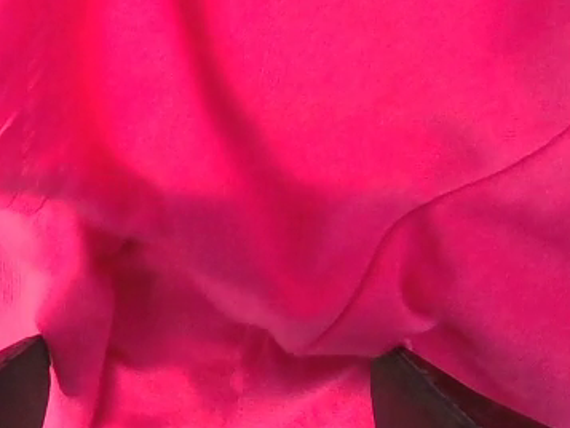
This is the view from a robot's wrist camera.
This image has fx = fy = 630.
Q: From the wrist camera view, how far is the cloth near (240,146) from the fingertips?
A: 2.0 inches from the fingertips.
